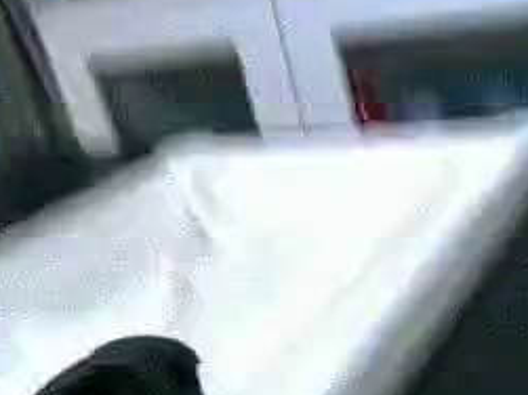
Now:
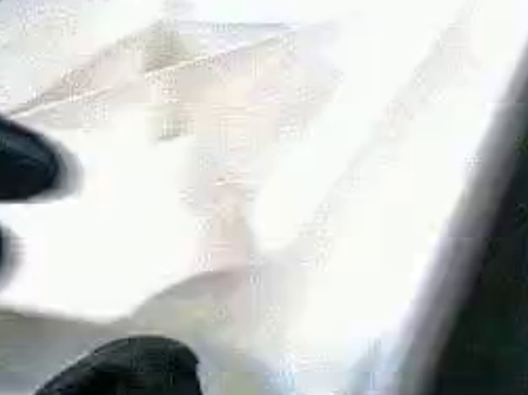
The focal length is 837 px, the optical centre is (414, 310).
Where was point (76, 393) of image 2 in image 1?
on the gripper
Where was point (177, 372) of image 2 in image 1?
on the gripper
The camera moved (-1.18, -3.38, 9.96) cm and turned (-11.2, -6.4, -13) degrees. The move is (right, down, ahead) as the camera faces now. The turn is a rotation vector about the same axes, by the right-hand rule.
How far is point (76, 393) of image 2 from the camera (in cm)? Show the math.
Match in image 1: it moves with the camera, so can't triangulate
Depth by eye ≈ 8.1 cm
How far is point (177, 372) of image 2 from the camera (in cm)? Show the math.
Match in image 1: it moves with the camera, so can't triangulate
Depth by eye ≈ 9.4 cm
